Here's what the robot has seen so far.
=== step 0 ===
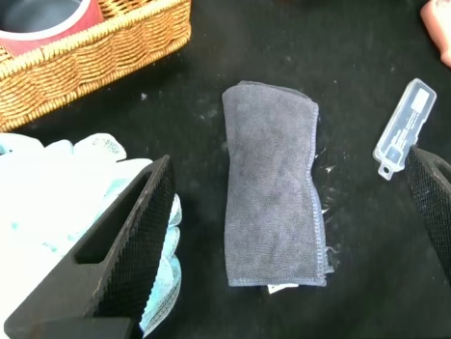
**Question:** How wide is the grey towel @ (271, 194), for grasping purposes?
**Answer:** Approximately 79 mm.

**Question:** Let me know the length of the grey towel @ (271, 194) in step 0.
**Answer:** Approximately 173 mm.

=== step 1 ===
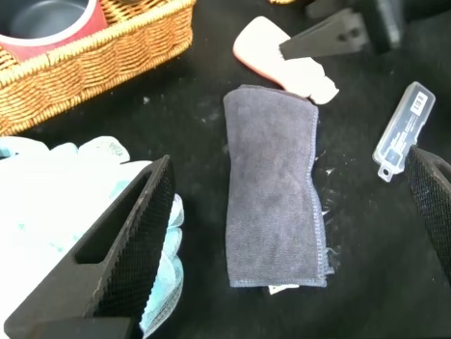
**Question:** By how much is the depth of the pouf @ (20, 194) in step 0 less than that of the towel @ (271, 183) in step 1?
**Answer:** 108 mm.

